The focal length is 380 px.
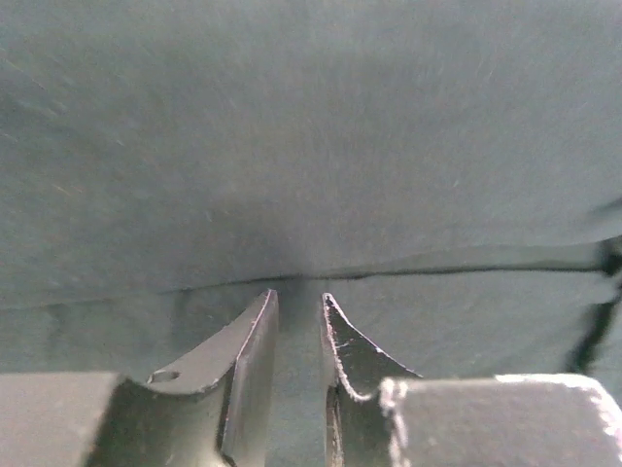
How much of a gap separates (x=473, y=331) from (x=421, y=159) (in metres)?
0.103

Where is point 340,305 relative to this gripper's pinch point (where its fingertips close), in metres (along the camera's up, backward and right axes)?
(-0.007, -0.026, 0.019)

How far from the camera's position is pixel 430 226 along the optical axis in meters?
0.172

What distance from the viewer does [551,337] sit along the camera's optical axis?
0.222 m

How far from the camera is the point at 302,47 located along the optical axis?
0.133m

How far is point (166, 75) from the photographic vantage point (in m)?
0.125

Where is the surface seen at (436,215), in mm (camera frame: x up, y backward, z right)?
(10, -171, 54)

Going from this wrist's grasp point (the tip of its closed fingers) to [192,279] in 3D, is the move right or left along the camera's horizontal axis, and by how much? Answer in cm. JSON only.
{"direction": "left", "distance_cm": 4.2}

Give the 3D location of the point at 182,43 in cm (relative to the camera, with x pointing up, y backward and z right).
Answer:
(6.3, -12.3, -4.4)

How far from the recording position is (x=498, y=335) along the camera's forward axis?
0.686 ft

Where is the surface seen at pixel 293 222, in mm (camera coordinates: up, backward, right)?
(6, -154, -9)

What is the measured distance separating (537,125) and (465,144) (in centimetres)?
3.8

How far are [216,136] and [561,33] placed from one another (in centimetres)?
14.8

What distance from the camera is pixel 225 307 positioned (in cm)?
16.0

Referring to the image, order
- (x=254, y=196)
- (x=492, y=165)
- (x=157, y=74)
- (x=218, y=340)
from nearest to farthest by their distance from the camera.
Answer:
(x=218, y=340), (x=157, y=74), (x=254, y=196), (x=492, y=165)

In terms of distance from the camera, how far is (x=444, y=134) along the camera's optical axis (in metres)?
0.158

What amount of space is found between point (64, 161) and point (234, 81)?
0.207 feet

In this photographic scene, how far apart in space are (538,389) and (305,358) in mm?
155

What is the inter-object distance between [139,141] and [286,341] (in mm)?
103

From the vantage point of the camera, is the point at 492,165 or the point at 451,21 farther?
the point at 492,165

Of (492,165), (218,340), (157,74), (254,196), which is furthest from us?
(492,165)

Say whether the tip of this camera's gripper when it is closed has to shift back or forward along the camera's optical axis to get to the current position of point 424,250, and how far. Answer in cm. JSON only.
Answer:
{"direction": "forward", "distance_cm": 2.8}

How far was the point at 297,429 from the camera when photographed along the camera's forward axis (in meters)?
0.194

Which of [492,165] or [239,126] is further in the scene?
[492,165]

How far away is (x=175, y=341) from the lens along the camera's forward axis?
0.159 meters

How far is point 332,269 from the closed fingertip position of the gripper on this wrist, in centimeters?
2.6

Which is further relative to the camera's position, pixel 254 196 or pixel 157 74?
pixel 254 196
